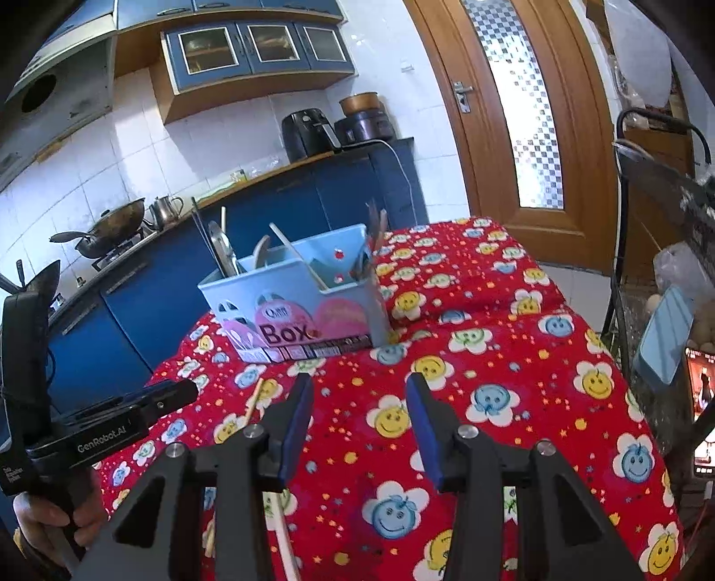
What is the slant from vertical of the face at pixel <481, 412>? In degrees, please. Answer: 90
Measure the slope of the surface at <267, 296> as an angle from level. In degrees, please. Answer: 87
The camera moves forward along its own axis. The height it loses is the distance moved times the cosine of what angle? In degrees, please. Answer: 64
